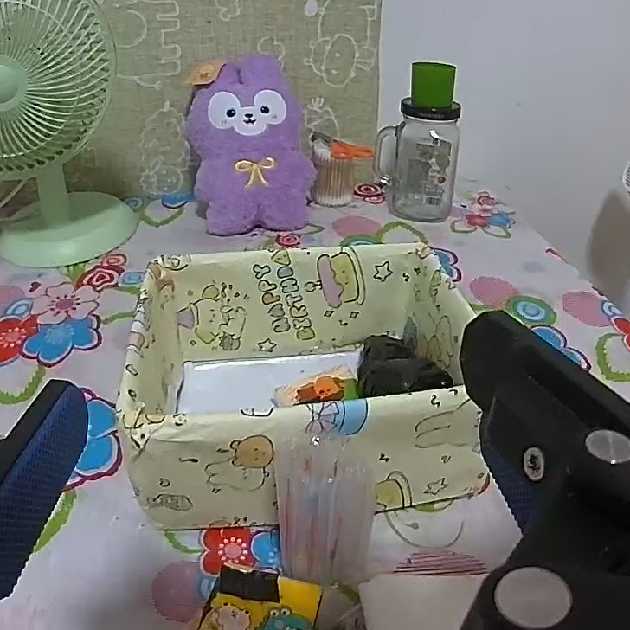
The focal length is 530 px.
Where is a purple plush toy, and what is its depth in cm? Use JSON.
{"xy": [243, 121], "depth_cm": 59.3}
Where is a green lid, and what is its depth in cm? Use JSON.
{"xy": [431, 79], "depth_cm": 56.4}
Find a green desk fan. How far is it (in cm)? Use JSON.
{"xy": [8, 59], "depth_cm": 40.1}
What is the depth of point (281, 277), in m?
0.364
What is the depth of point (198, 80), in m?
0.619
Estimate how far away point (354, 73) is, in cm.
68.4
